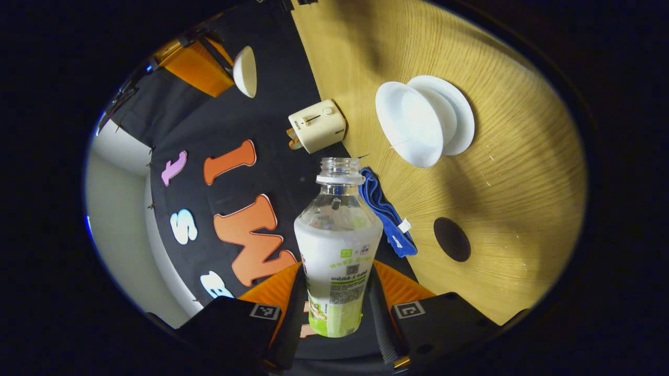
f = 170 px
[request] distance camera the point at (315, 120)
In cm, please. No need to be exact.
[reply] Somewhere near 45cm.
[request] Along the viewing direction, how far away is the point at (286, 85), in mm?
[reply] 630mm, roughly.
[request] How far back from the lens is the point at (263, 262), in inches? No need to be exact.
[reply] Maybe 21in.
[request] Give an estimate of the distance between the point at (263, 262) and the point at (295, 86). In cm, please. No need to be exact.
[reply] Roughly 89cm in a straight line.
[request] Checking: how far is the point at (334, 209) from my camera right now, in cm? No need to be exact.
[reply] 9cm or so.
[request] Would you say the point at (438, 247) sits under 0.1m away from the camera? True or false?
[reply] false
